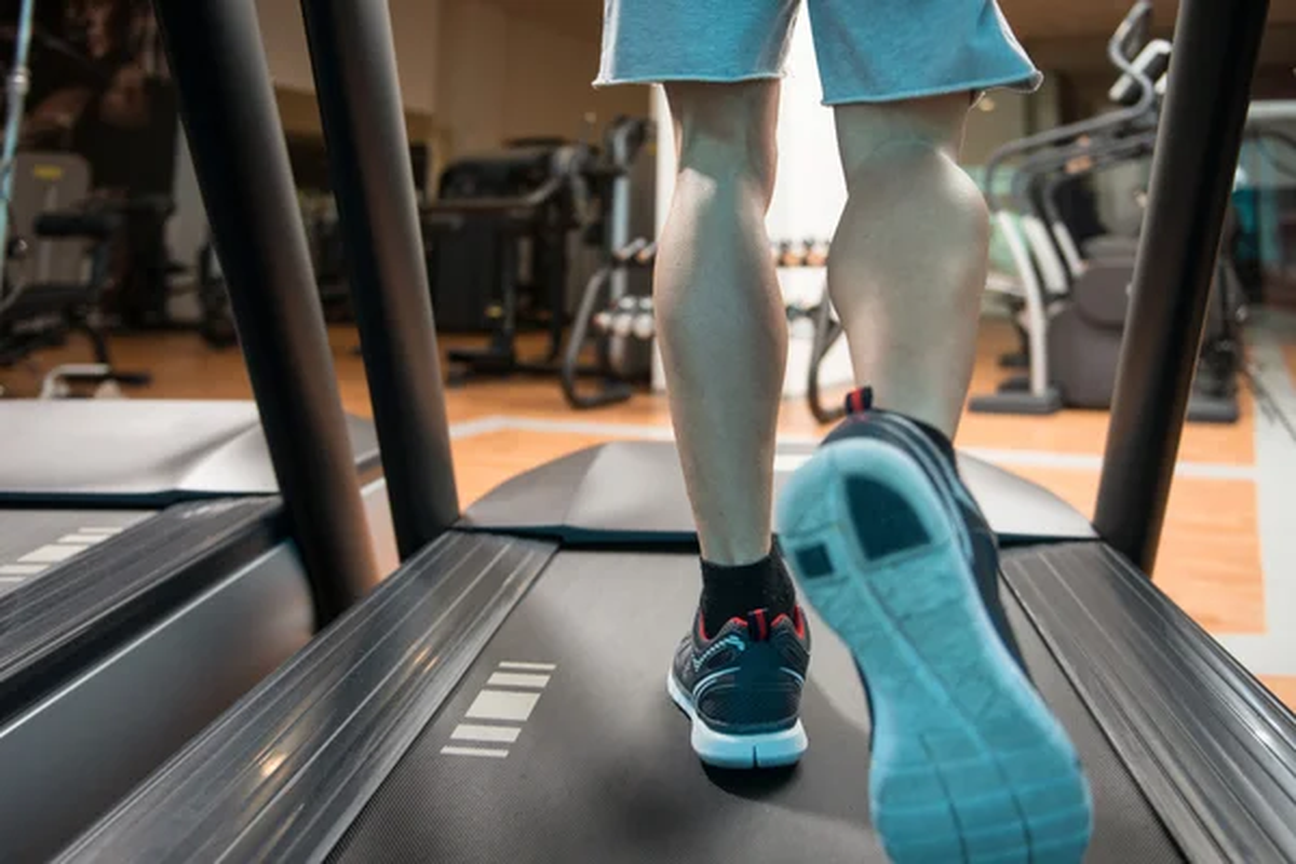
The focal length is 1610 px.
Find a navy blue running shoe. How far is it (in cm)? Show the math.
Position in the image: (744, 690)
Endpoints: (739, 767), (752, 612)
Apparent size = sqrt((752 - 739)**2 + (767 - 612)**2) = 156 px
Actual size ~ 10.5 cm
Distance from the camera = focal length * actual size / apparent size = 1610 * 10.5 / 156 = 108.4 cm
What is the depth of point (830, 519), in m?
0.831
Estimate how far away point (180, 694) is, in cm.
135.1
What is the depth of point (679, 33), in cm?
99.1
